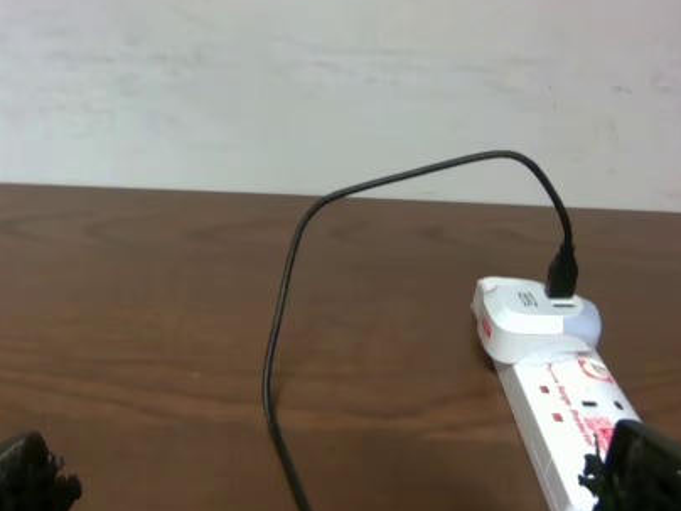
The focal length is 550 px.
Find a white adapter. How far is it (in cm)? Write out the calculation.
Location: (536, 329)
Edges: (516, 421), (616, 381)
Size in the image = sqrt((616 - 516)^2 + (421 - 381)^2) = 108 px
Physical size ≈ 6.6 cm
Depth = focal length * physical size / size in the image = 550 * 6.6 / 108 = 33.6 cm
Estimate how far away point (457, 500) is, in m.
0.28
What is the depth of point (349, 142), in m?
0.60
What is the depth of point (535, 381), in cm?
32.7
